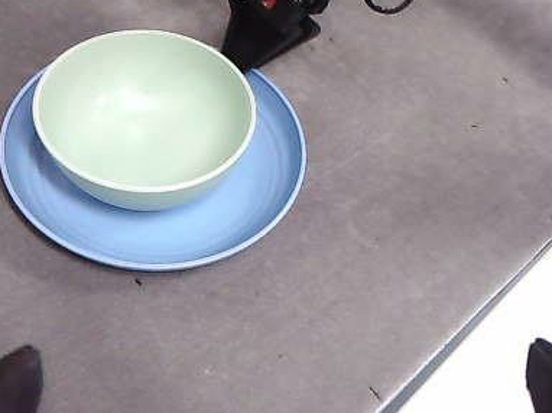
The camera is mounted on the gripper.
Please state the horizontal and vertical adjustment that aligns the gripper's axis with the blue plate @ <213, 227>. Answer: Left: 5.0 cm / down: 9.6 cm.
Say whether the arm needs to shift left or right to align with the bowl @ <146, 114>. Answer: Left.
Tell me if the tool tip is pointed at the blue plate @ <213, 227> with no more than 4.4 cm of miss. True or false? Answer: False.
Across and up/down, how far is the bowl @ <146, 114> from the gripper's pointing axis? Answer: Left: 10.3 cm / down: 3.6 cm.
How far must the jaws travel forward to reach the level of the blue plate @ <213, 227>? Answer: 29.6 cm.
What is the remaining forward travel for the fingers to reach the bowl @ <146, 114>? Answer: 36.5 cm.
